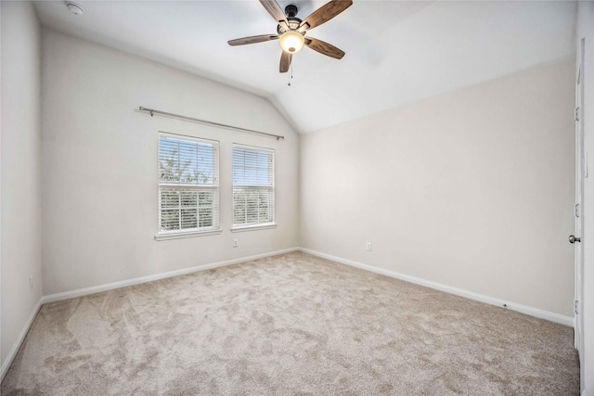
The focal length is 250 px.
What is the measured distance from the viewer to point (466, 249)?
2.90 m

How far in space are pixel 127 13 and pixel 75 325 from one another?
3078 mm

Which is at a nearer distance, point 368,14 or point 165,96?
point 368,14

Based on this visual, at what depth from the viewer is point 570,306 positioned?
225 cm

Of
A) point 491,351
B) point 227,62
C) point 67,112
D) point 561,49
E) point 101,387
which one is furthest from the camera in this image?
point 227,62

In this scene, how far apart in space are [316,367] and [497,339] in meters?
1.56

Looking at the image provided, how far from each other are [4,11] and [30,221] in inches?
66.7

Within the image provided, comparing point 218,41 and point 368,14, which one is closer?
point 368,14

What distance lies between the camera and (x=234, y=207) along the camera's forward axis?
14.0 feet

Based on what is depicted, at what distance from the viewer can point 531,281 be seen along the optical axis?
2469 mm

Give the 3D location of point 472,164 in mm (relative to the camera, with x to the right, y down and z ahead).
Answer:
(2022, -384, 2840)

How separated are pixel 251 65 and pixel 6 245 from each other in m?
3.15

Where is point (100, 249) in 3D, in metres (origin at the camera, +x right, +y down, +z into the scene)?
(-2.42, 0.64, 3.04)

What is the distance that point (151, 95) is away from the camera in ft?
11.2

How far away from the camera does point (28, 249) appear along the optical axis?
2.25 metres

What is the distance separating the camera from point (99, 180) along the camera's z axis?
3.04 meters

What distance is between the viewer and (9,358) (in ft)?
5.69

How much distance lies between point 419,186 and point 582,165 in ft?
6.11

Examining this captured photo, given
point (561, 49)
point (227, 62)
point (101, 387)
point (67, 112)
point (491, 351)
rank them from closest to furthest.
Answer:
1. point (101, 387)
2. point (491, 351)
3. point (561, 49)
4. point (67, 112)
5. point (227, 62)

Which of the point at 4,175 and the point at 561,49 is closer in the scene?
the point at 4,175

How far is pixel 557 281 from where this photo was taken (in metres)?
2.34

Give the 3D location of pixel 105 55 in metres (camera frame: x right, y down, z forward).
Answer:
(-2.39, -1.78, 3.08)

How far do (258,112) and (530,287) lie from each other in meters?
4.41
